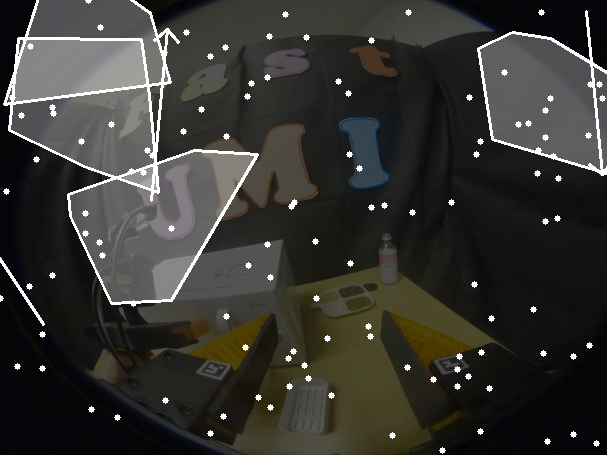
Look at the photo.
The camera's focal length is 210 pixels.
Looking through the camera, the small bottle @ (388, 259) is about 59.4 centimetres away.
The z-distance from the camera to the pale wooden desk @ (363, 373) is 29.8 centimetres.
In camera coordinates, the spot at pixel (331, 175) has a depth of 68.5 centimetres.
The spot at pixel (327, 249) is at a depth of 74.6 centimetres.
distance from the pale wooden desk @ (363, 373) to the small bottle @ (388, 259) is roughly 40.2 centimetres
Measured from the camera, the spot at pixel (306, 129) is 63.9 centimetres away.
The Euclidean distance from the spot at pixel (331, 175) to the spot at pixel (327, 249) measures 30.5 centimetres.
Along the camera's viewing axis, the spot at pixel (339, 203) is 71.0 centimetres out.
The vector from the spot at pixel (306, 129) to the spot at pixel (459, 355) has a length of 74.5 centimetres.
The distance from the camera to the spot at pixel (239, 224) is 70.2 centimetres.
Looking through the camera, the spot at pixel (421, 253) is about 78.2 centimetres away.
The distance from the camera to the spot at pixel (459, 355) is 5.3 centimetres.
